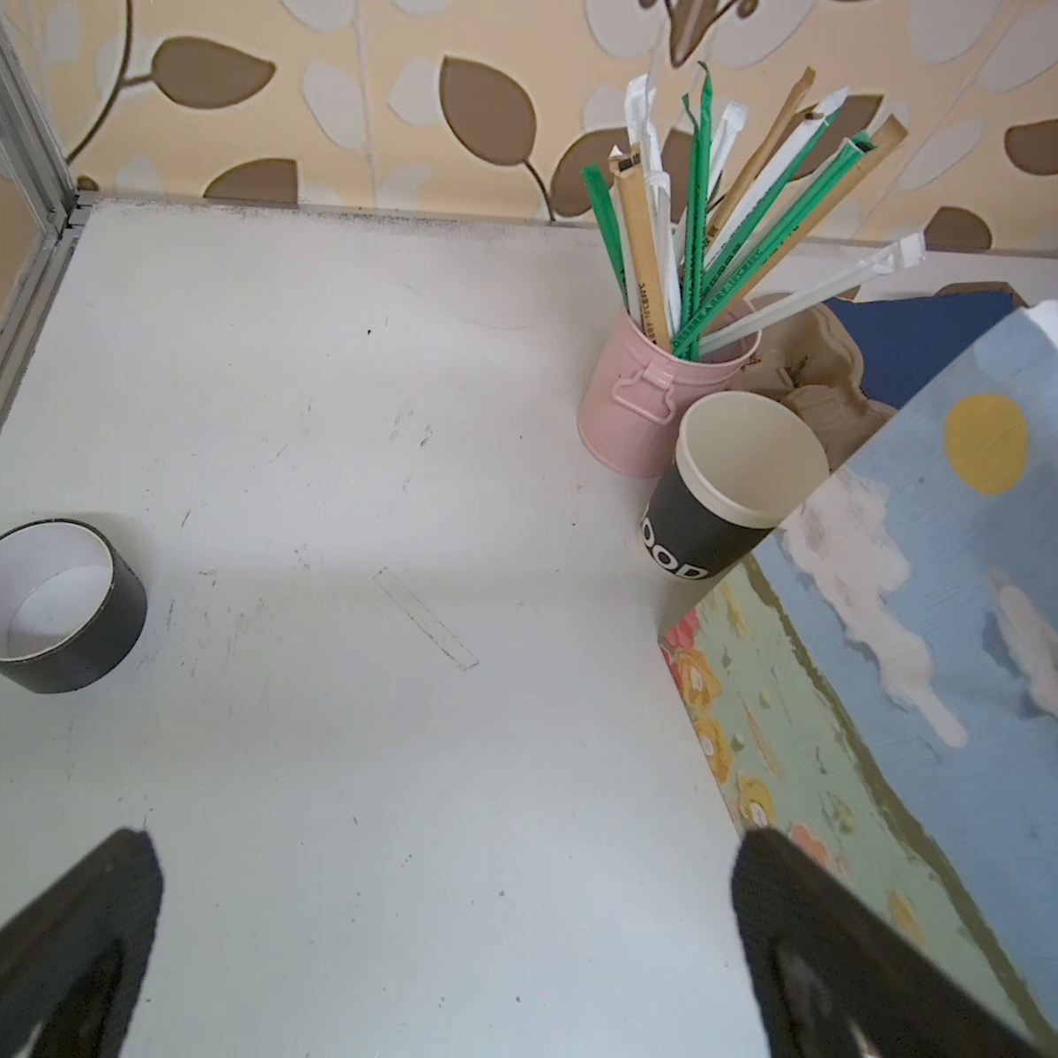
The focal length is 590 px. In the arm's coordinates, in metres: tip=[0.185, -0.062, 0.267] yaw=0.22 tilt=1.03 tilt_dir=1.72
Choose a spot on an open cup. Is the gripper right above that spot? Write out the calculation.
Open cup: pixel (737, 486)
Spot straight below the gripper: (388, 909)
Error right in the picture ≈ 0.188 m
Error up in the picture ≈ 0.193 m
Picture right, in the arm's axes = (cos(yaw), sin(yaw)) = (cos(0.22), sin(0.22)) = (0.976, 0.218)
Picture up, in the arm's axes = (-sin(yaw), cos(yaw)) = (-0.218, 0.976)
Move = error right × picture right + error up × picture up = 0.188 × (0.976, 0.218) + 0.193 × (-0.218, 0.976) = (0.141, 0.229) m
New position = tip + move = (0.185, -0.062) + (0.141, 0.229) = (0.326, 0.167) m
Length of the move = √(0.141² + 0.229²) = 0.269 m
Lined up (within 0.02 m)? 0.269 ≥ 0.02, so no
